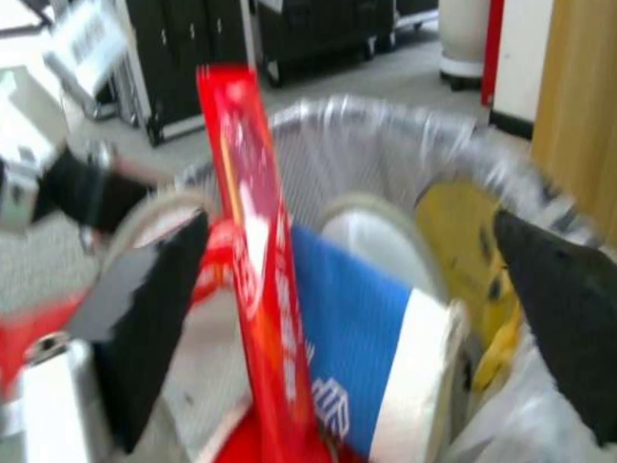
**Question:** Could you estimate how much farther the spot at (176,1) is from the camera than the spot at (514,65)? Report lengths in metres.
**Answer:** 0.243 m

**Question:** Could you estimate how much farther the spot at (307,46) is from the camera than the spot at (528,99)? Report lengths in metres.
**Answer:** 0.717 m

**Question:** Could you estimate how much farther the spot at (357,5) is from the camera than the spot at (598,164)? Report lengths in metres.
**Answer:** 1.471 m

